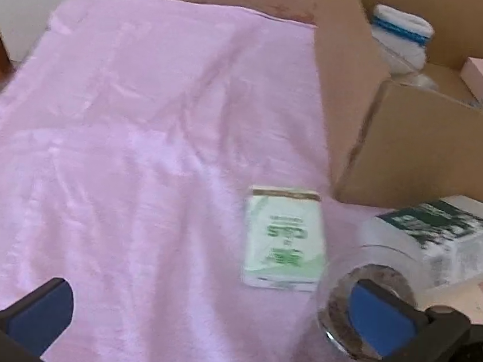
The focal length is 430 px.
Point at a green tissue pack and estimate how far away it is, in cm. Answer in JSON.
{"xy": [283, 239], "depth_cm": 24.3}
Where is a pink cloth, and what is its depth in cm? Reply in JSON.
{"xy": [125, 140], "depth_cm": 30.3}
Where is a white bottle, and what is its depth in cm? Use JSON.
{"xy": [440, 235], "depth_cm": 20.3}
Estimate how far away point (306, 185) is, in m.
0.29
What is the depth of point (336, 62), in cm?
30.7
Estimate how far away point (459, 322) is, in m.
0.08
